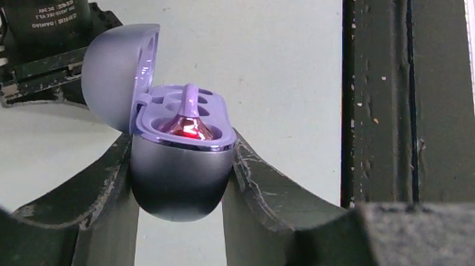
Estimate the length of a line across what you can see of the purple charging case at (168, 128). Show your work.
Real span ≈ 5.7 cm
Opposite edges: (117, 28), (211, 210)
Span in the image = √((211 - 117)² + (210 - 28)²) = 205 px
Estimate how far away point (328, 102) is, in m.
0.381
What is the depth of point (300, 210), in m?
0.073
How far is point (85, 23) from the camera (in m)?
0.277
